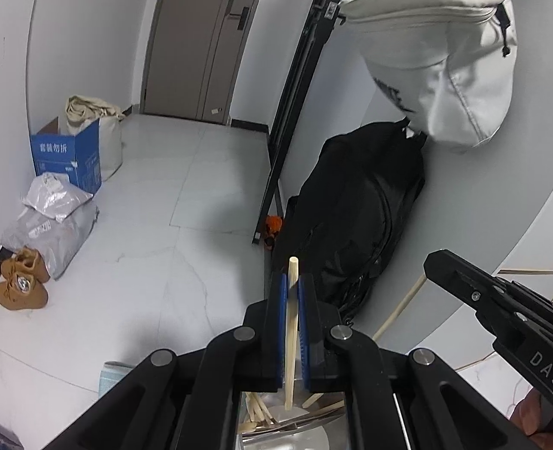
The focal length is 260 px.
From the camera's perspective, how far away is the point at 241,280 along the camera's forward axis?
3.380 feet

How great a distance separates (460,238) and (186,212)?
117.0 cm

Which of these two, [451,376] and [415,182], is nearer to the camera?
[451,376]

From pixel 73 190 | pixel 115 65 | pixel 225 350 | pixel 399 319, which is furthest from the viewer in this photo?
pixel 115 65

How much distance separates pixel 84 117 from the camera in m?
0.992

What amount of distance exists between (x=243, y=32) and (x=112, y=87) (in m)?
1.140

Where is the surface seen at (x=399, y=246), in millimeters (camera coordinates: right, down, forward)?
(232, 43, 461)

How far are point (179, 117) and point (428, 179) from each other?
2337 millimetres

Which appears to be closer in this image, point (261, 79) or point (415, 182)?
point (415, 182)

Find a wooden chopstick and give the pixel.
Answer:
(290, 337)

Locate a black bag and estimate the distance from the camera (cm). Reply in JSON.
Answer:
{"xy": [355, 216], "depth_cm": 39.2}

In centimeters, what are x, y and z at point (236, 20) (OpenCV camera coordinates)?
(-35.1, -166.3, 168.3)

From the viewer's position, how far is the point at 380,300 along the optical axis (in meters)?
0.496

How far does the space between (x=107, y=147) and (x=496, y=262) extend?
1.551 m

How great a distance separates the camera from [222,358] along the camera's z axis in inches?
2.64

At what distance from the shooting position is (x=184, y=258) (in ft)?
3.387

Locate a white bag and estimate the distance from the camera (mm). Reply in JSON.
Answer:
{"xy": [441, 53], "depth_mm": 191}

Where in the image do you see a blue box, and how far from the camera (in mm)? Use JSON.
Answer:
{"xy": [68, 156], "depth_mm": 852}

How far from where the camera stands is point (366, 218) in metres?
0.379

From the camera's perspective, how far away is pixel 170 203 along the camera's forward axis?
1.268m

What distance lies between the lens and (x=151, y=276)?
0.917m
